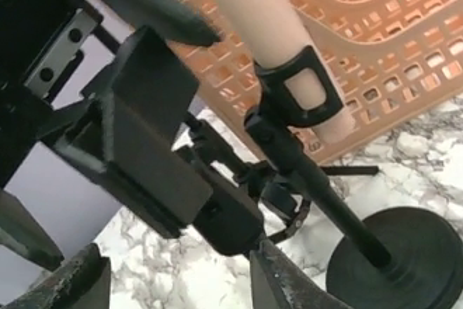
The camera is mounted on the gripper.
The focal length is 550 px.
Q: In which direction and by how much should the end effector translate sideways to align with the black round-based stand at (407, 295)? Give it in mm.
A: right by 156
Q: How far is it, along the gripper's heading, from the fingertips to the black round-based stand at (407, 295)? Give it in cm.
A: 11.1
